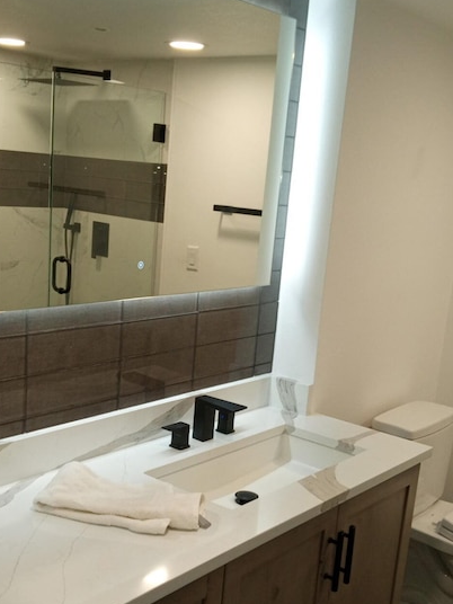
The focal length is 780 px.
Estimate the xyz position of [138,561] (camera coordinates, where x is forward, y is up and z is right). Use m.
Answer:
(1.58, -0.54, -0.18)

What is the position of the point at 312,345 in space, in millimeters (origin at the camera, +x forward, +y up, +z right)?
(2672, -149, 292)

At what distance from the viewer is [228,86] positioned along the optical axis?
2385 mm

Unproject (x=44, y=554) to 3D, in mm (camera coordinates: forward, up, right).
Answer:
(1571, -520, -375)

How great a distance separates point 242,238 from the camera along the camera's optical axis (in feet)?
8.24

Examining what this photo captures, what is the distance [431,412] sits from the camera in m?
3.11

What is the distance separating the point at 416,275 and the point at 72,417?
1608mm

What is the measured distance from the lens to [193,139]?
2.31 m

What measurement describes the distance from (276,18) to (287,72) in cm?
17

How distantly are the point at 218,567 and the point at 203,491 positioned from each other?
0.59m

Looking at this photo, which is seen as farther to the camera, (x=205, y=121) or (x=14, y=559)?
(x=205, y=121)

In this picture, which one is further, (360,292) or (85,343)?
(360,292)

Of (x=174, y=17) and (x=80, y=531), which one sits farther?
(x=174, y=17)

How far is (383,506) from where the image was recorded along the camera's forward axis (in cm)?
234

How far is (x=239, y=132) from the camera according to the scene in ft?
8.02

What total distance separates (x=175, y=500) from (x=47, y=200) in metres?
0.79

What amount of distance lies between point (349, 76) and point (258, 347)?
3.04ft

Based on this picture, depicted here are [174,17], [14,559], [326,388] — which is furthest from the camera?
[326,388]

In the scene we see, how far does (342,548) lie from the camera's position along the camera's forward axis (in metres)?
2.13

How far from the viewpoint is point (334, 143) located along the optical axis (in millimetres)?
2553

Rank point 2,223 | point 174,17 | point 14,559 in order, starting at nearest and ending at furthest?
point 14,559, point 2,223, point 174,17

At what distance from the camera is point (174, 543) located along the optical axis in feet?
5.48

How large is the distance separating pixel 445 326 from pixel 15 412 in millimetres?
2106
